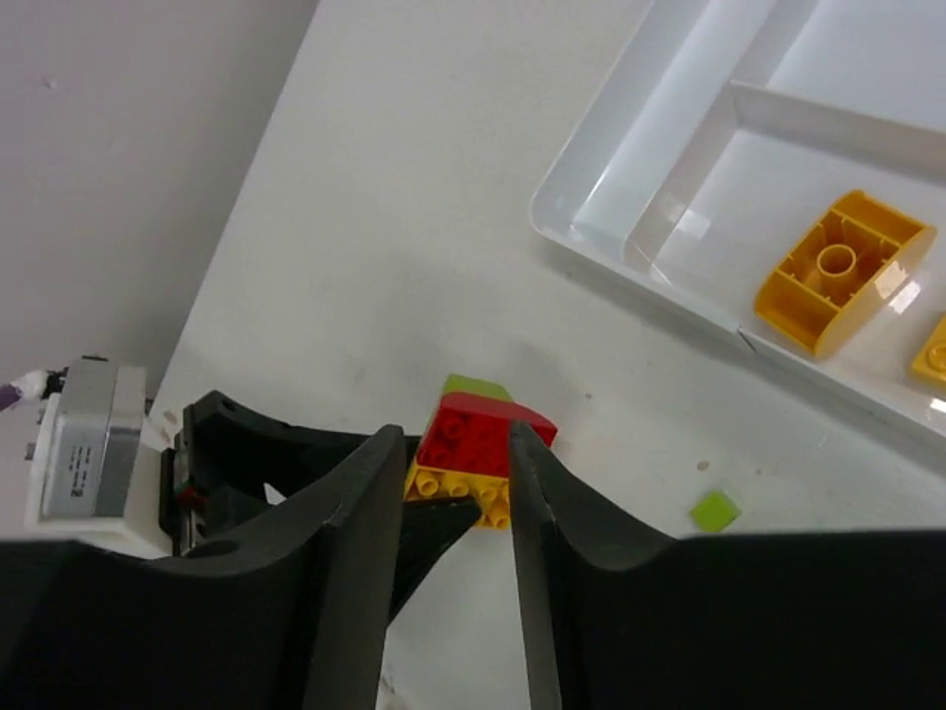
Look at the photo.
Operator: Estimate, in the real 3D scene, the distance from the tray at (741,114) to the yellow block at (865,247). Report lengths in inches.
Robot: approx. 4.3 inches
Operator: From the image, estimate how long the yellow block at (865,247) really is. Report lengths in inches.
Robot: approx. 2.5 inches
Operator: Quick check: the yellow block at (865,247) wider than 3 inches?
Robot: no
